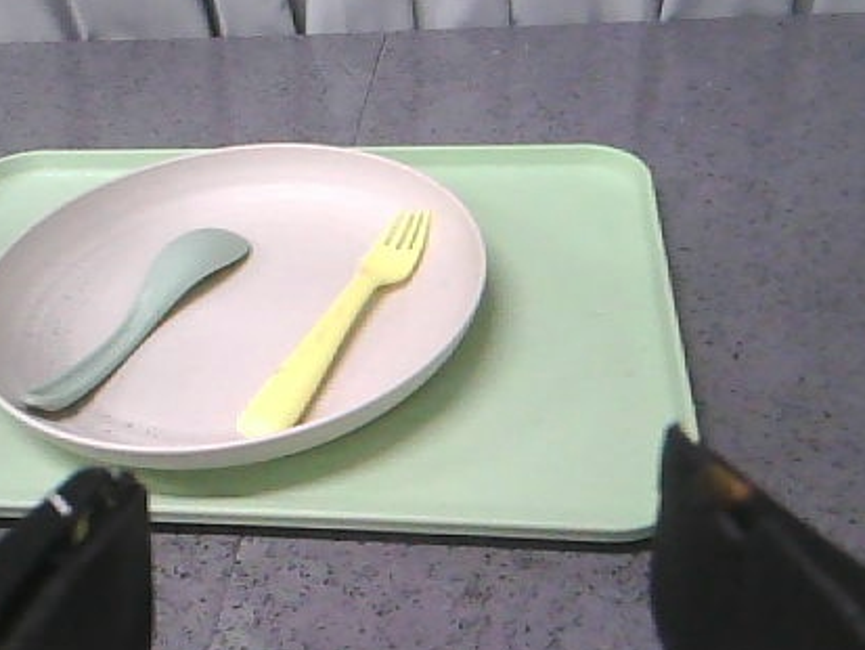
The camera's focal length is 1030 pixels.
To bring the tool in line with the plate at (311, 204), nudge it left.
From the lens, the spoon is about 49.3 centimetres away.
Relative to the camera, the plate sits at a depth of 53.6 centimetres.
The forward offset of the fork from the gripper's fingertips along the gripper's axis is 35.9 centimetres.
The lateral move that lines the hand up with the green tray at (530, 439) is 5.6 centimetres to the right.
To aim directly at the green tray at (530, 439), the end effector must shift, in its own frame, down.
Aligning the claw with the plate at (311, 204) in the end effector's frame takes 3.8 centimetres to the left and 9.4 centimetres down.
